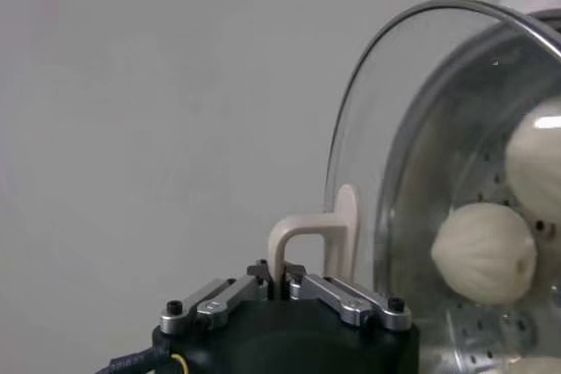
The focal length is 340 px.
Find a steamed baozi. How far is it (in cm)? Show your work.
Position in the image: (485, 252)
Endpoints: (467, 297), (507, 207)
Span in pixels = sqrt((507 - 467)**2 + (297 - 207)**2) = 98 px
Actual span ~ 7.4 cm
Distance from the camera = focal length * actual span / span in pixels = 340 * 7.4 / 98 = 25.7 cm
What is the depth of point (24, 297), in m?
0.570
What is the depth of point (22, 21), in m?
0.508
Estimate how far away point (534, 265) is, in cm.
22.4
